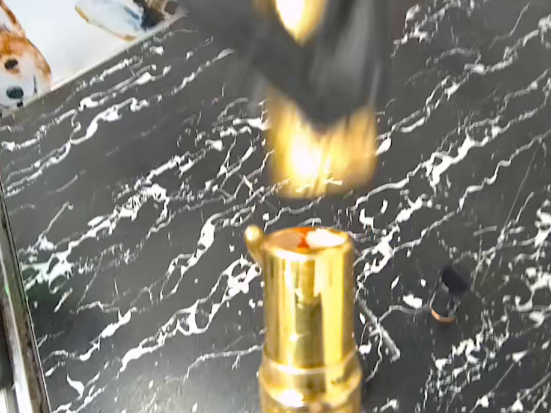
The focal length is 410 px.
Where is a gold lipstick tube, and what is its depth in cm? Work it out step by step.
Position in the image: (312, 373)
Edge pixels: (260, 398), (360, 392)
Span in pixels = sqrt((360 - 260)^2 + (398 - 392)^2) = 100 px
Physical span ≈ 1.8 cm
Distance = focal length * physical span / span in pixels = 410 * 1.8 / 100 = 7.4 cm
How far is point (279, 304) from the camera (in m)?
0.069
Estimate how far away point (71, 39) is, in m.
0.579
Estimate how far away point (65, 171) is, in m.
0.456
